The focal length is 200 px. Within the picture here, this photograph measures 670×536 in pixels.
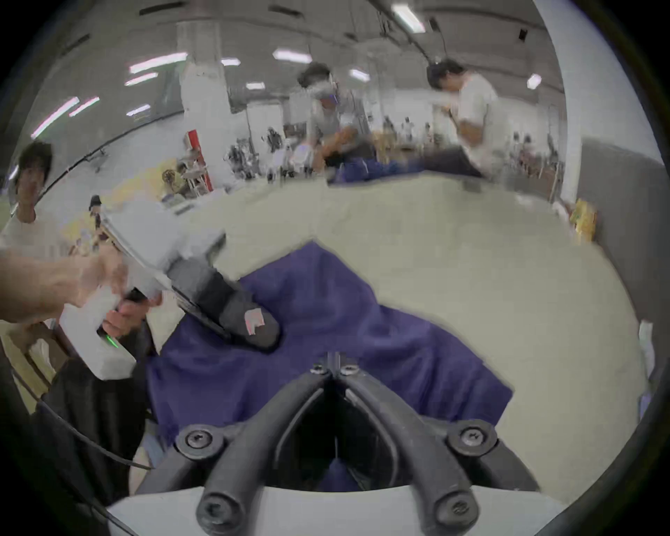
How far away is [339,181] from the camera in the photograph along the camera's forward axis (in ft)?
2.44

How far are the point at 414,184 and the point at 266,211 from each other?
1.786 ft

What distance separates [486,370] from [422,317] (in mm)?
97

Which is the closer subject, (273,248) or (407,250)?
(407,250)

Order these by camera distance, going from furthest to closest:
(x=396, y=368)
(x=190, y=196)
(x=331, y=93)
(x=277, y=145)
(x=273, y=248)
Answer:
1. (x=277, y=145)
2. (x=190, y=196)
3. (x=331, y=93)
4. (x=273, y=248)
5. (x=396, y=368)

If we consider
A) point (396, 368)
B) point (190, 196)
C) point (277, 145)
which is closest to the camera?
point (396, 368)

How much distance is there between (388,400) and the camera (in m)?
0.07

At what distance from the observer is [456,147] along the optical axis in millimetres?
800

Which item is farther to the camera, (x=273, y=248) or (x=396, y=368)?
(x=273, y=248)

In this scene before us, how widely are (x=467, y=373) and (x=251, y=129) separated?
569.3 centimetres

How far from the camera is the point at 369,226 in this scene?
411 mm

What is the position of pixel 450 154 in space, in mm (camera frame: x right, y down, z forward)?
(618, -613, 831)

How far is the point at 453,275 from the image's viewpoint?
0.26 meters

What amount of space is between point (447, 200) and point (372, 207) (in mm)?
247

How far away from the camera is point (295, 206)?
590 millimetres

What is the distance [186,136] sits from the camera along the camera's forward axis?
2934mm

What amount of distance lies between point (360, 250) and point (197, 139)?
4974mm

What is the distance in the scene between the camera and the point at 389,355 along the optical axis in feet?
0.56

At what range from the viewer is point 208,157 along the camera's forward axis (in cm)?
337.0

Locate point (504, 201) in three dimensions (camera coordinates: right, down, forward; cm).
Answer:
(60.3, -24.0, 50.9)

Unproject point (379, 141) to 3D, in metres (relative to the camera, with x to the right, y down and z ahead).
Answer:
(0.320, -0.916, 1.222)

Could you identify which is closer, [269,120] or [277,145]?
[277,145]

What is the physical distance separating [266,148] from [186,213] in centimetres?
366.9
